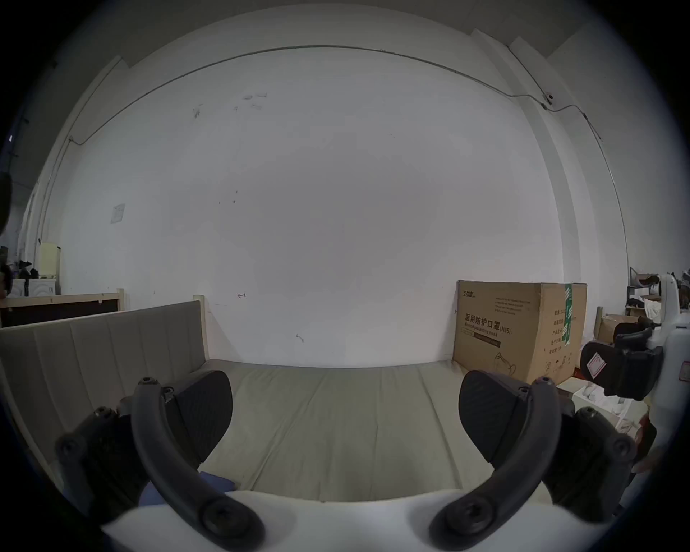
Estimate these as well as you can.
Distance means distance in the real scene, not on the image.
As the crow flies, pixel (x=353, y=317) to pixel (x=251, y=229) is 76 cm.
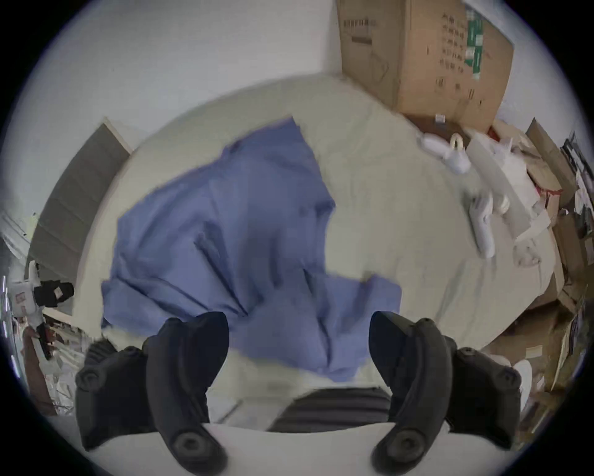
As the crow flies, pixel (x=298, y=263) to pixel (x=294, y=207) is 9 cm.
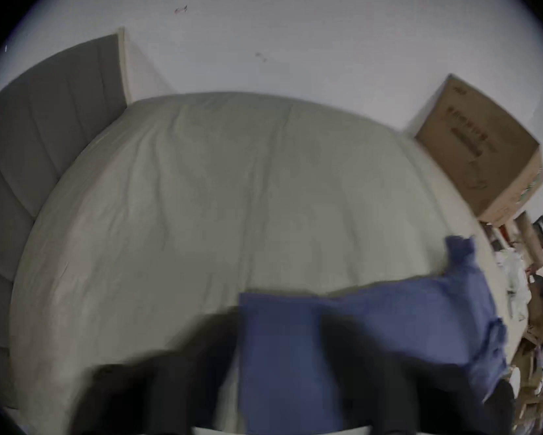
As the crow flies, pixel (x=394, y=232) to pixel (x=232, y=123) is 48 cm.
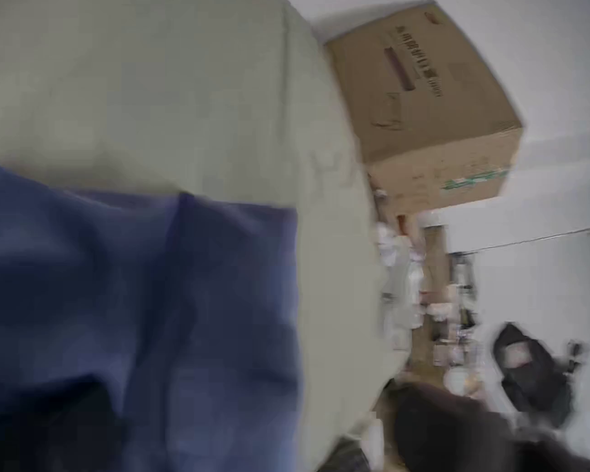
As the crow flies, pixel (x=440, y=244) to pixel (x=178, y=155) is 171 cm.
